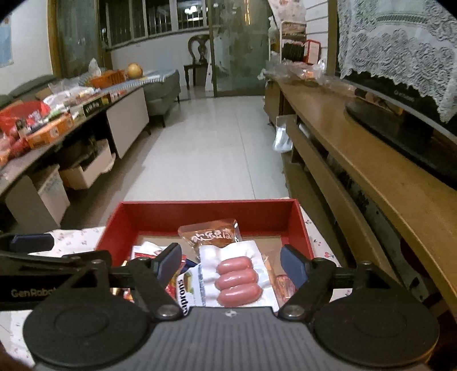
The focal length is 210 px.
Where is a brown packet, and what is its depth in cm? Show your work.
Position in the image: (211, 235)
Edge pixels: (186, 241), (239, 230)
Size in the image = sqrt((239 - 186)^2 + (241 - 230)^2) = 54 px
Physical size ≈ 8.1 cm
Distance from the camera = focal length * physical size / size in the image = 210 * 8.1 / 54 = 31.5 cm
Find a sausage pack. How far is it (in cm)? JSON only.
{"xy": [237, 277], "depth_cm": 20.8}
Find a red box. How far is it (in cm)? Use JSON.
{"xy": [206, 204], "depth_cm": 31.5}
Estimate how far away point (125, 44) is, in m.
2.699
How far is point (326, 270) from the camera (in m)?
0.082
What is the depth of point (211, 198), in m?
0.883
